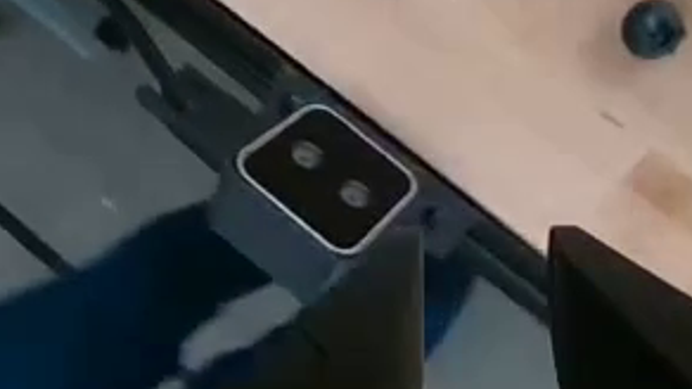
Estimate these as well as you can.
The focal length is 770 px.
What's the depth to the spot at pixel (x=534, y=93)? Give it in millimeters. Reply in plain English.
It's 209mm away.

How far away does the spot at pixel (x=321, y=65) sit from the point where this was shot? Give it in millimeters. Reply in plain English.
242mm, roughly.

Which has the larger depth value, the spot at pixel (x=354, y=354) or the spot at pixel (x=276, y=181)? Reply in plain English.
That's the spot at pixel (x=276, y=181).

is the spot at pixel (x=171, y=193) more distant from the lens than the spot at pixel (x=373, y=112)
yes

What is the depth value of the spot at pixel (x=77, y=183)? Give it in millimeters. Reply in plain English.
The spot at pixel (x=77, y=183) sits about 1623mm away.

How far is the spot at pixel (x=373, y=112) to the spot at pixel (x=77, y=183)? Give it in millimeters. Reply in plain English.
Around 1489mm, point to point.

